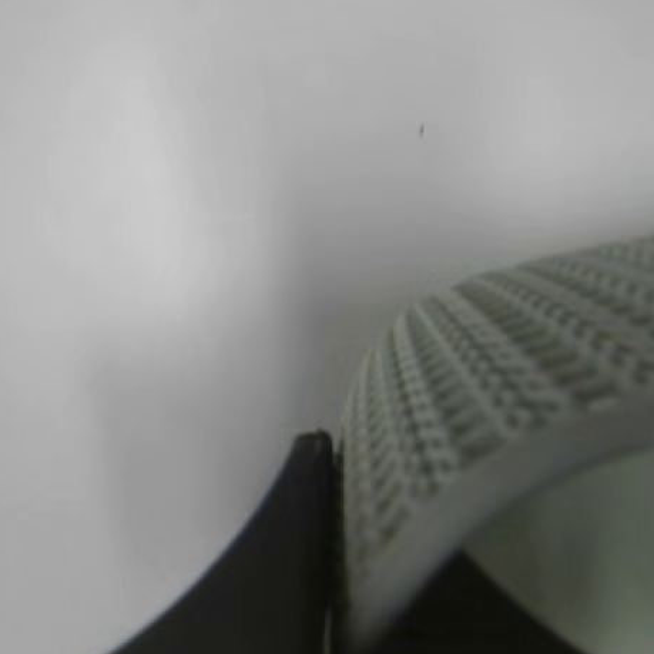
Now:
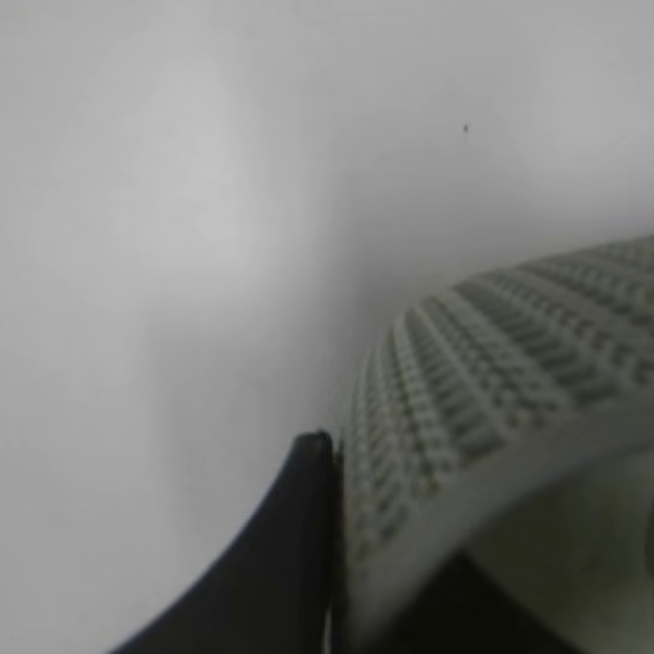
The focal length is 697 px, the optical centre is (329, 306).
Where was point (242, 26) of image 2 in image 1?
[181, 27]
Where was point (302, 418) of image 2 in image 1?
[241, 452]
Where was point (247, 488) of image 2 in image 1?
[178, 528]
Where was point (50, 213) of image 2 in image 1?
out of view
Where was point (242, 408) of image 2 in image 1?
[175, 441]
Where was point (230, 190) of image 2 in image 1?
[165, 204]
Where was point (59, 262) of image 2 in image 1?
out of view
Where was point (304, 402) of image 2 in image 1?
[243, 435]
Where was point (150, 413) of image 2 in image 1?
[72, 447]
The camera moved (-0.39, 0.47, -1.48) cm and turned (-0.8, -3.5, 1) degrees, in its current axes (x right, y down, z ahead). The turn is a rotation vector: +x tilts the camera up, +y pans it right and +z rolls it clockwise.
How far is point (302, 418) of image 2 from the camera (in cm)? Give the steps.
In image 1: (241, 452)
Lens distortion: small
With the camera's turn undone = (241, 452) rotated by (0.8, 3.5, -1) degrees = (287, 442)
Shift in y = 442 - 418 = 24 px
Pixels from centre = 442 - 306 = 136 px
Depth = (focal length * move down - pixels from centre * move ahead) / shift = (697 * 0.47 - 136 * (-1.48)) / 24 = (327.59 - (-201.28)) / 24 = 528.87 / 24 = 22.0 cm
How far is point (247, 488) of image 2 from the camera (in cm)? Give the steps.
In image 1: (178, 528)
Lens distortion: small
With the camera's turn undone = (178, 528) rotated by (0.8, 3.5, -1) degrees = (226, 517)
Shift in y = 517 - 488 = 29 px
Pixels from centre = 517 - 306 = 211 px
Depth = (focal length * move down - pixels from centre * move ahead) / shift = (697 * 0.47 - 211 * (-1.48)) / 29 = (327.59 - (-312.28)) / 29 = 639.87 / 29 = 22.1 cm
